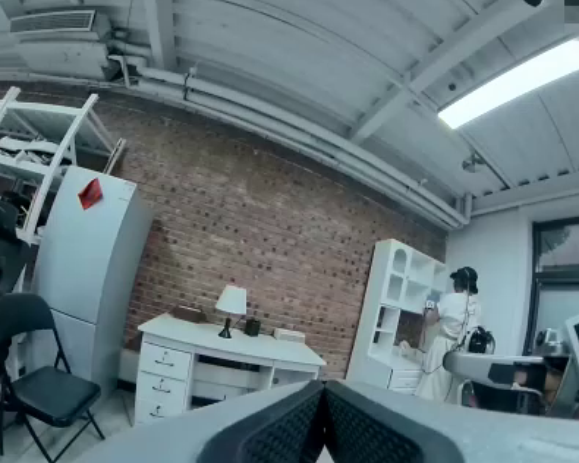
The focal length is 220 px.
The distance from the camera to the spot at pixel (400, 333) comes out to 7.3 ft.
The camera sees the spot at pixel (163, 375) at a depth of 3.6 ft.
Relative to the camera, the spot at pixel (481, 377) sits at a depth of 0.4 ft.
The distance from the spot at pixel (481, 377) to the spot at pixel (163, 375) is 5.1 ft.
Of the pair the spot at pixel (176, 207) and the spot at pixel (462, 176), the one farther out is the spot at pixel (462, 176).
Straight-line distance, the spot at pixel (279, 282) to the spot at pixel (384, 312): 3.7 ft.
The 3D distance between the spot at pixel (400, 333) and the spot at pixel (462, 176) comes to 6.9 ft.
